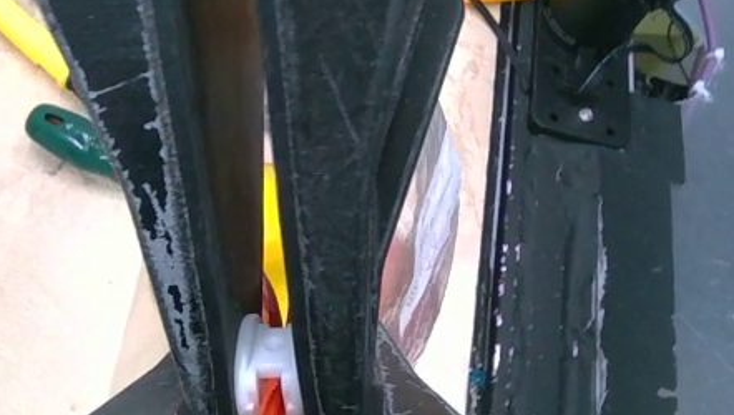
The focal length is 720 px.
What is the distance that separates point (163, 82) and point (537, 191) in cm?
41.3

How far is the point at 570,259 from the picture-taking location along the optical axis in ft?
1.465

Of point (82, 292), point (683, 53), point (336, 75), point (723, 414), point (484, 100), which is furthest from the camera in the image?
point (683, 53)

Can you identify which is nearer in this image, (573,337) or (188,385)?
(188,385)

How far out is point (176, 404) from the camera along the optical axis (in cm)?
9.4

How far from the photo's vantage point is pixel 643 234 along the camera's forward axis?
465mm

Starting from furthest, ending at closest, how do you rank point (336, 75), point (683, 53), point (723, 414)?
point (683, 53) > point (723, 414) > point (336, 75)

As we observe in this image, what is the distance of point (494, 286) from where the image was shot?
16.99 inches

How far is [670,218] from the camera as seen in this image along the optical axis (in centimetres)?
47.5

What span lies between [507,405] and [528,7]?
28.5 cm

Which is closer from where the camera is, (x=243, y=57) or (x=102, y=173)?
(x=243, y=57)

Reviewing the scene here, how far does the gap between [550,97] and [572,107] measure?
0.016 meters

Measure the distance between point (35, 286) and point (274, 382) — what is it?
12.86 inches

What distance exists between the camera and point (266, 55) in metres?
0.069

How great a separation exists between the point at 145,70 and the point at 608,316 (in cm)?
40.8

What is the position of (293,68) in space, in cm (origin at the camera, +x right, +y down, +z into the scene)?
(-0.7, -1.3, 6.9)

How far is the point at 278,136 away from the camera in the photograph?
0.072m

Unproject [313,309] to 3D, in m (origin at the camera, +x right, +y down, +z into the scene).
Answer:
(-0.006, 0.012, 0.081)

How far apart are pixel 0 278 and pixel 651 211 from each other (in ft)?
1.294

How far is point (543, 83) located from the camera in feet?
1.621

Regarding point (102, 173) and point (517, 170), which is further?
point (517, 170)

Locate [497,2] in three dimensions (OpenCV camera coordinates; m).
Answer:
(0.094, -0.149, 0.524)

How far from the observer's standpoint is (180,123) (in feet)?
0.239
